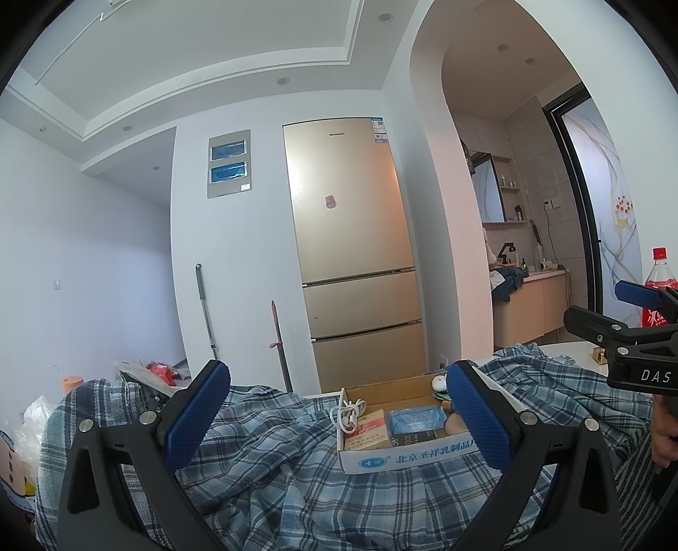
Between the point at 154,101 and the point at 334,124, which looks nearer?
the point at 334,124

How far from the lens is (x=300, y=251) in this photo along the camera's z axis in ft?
3.686

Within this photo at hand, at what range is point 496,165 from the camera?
1.732 metres

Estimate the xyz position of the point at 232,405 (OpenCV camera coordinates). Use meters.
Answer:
(-0.178, 0.202, 0.380)

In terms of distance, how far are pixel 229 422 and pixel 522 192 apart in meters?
2.501

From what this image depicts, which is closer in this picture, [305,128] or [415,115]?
[305,128]

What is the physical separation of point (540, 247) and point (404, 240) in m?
1.425

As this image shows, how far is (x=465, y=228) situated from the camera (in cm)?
127.4

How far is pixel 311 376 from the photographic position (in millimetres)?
1633

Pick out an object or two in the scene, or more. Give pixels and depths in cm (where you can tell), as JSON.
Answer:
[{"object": "plaid cloth", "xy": [271, 475], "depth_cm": 23.6}, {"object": "fridge", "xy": [356, 254], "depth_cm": 114.5}, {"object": "cardboard box", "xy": [403, 441]}]

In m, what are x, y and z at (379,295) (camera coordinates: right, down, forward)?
(0.181, 0.043, 1.153)

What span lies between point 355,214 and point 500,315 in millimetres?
1042

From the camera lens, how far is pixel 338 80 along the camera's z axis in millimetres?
1536

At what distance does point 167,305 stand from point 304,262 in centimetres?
286.0

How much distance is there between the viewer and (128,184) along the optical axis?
2156mm

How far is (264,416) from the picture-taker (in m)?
0.371

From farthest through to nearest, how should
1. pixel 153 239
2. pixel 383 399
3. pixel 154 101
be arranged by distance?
1. pixel 153 239
2. pixel 154 101
3. pixel 383 399

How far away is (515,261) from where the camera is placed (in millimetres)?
1687
